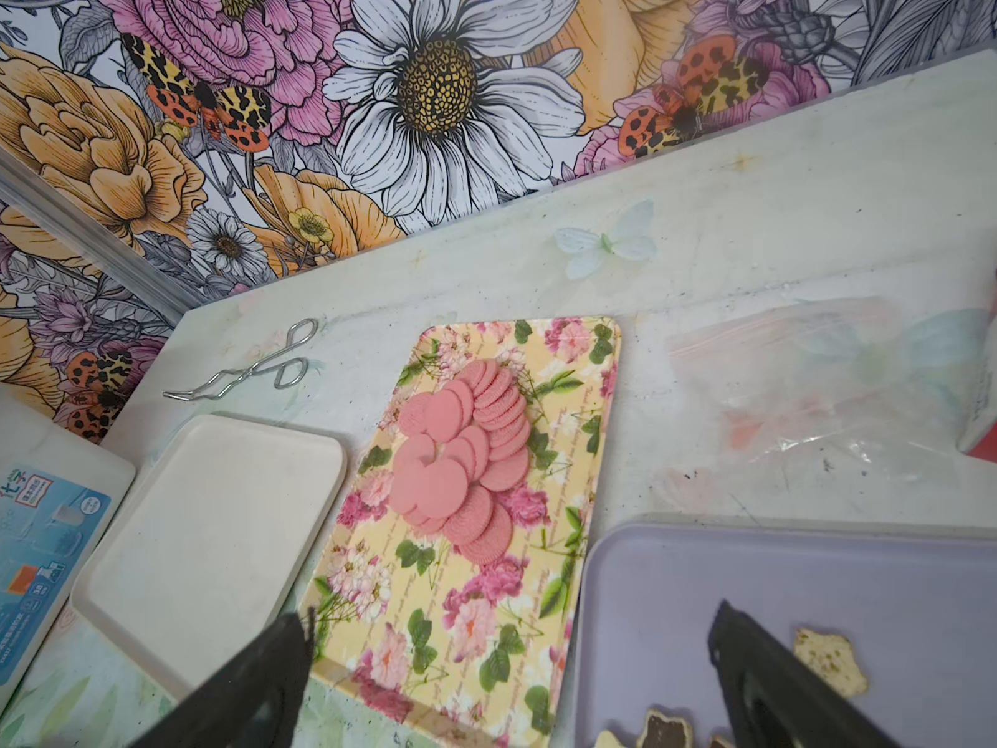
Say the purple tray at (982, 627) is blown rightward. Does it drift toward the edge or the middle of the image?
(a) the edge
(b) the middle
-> a
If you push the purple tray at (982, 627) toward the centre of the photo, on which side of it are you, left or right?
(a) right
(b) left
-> a
